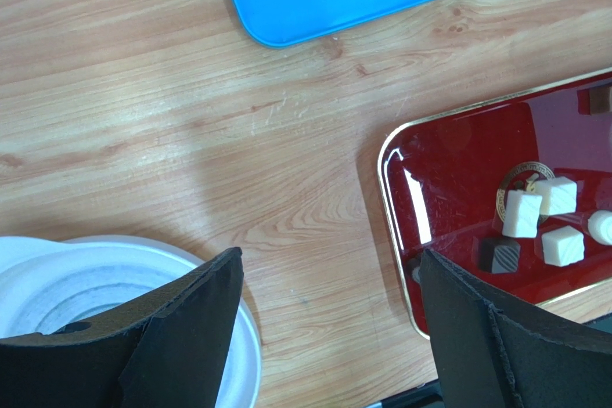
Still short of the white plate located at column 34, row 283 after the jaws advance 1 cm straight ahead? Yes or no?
yes
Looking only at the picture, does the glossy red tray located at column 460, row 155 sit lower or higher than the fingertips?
higher
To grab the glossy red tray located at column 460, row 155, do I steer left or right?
right
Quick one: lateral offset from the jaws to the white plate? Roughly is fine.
18 cm left
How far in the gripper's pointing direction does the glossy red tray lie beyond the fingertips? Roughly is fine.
13 cm
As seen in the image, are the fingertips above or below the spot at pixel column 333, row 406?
above
